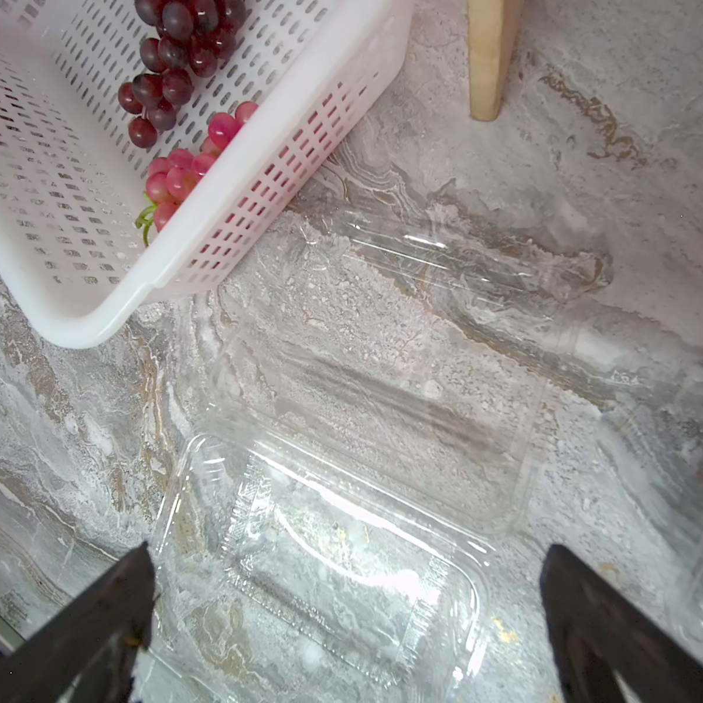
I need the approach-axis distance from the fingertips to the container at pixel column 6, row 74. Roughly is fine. Around 29 centimeters forward.
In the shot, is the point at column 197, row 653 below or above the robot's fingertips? The point at column 197, row 653 appears below the robot's fingertips in the shot.
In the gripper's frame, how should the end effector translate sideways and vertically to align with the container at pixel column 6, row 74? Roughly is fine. Shift 26 centimeters left and 13 centimeters up.
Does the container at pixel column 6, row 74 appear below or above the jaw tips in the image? The container at pixel column 6, row 74 appears above the jaw tips in the image.
